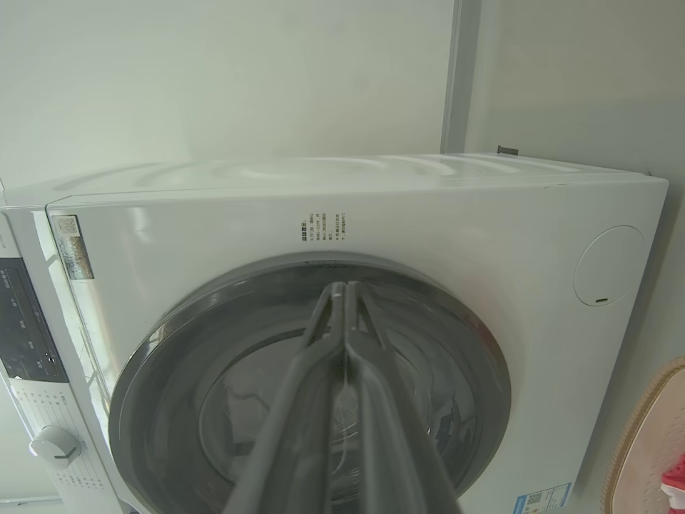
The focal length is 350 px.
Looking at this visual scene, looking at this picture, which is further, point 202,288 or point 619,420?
point 619,420

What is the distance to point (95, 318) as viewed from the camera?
0.397m

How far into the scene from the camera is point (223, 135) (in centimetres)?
93.4

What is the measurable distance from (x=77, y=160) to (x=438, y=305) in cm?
96.3

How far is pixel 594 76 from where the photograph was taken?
0.580 meters

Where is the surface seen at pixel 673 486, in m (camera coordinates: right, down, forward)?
(0.367, 0.253, 0.335)

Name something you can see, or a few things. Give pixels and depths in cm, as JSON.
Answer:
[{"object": "basket", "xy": [681, 407], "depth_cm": 32.4}]

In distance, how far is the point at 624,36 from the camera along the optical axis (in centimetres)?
52.0

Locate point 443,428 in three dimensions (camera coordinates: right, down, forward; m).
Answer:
(0.140, 0.238, 0.462)

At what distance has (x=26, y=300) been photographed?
43.3cm

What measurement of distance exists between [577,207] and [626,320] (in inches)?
8.25

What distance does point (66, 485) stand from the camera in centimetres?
52.0

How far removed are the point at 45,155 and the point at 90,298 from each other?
735 mm

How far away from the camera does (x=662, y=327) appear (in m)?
0.448

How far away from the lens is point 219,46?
34.27 inches

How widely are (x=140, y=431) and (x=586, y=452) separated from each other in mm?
712

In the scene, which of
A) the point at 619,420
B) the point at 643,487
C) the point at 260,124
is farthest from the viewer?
the point at 260,124

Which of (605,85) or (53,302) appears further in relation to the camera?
(605,85)
